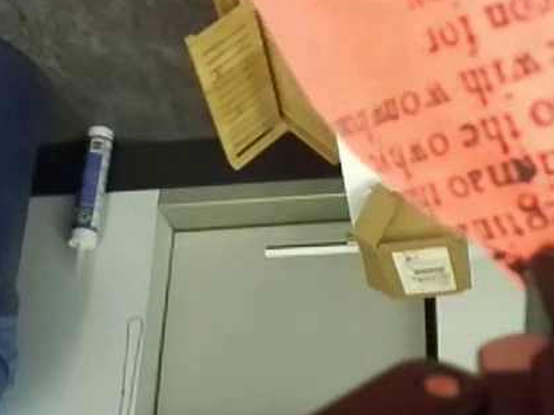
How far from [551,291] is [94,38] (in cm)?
223.5

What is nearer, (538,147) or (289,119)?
(538,147)

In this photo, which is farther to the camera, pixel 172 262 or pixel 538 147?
pixel 172 262

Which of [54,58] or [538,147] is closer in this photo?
[538,147]

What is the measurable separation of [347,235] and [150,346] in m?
0.54

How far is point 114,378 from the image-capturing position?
2.30 metres

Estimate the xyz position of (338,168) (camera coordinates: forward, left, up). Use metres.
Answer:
(2.377, -0.152, 0.094)

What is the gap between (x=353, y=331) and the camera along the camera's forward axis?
2.32 m

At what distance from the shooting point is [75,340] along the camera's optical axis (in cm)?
236.6

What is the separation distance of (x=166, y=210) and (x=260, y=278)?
30.6 cm

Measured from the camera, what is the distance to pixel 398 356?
7.439ft

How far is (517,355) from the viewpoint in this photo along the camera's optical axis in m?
0.13

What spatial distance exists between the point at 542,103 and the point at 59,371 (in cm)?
227.8

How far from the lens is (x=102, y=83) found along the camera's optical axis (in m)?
2.46

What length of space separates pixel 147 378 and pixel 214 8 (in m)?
0.87

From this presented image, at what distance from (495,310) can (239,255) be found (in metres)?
0.68

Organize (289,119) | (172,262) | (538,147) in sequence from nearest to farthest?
(538,147) → (289,119) → (172,262)

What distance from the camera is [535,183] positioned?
15.6 cm

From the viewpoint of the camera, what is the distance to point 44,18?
2243 mm

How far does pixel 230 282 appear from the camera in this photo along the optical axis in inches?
96.92

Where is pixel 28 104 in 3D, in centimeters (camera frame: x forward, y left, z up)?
(236.8, 57.4, 24.2)

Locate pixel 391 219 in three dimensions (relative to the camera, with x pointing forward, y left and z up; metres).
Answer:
(1.774, -0.211, -0.022)

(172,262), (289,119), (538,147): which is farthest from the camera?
(172,262)
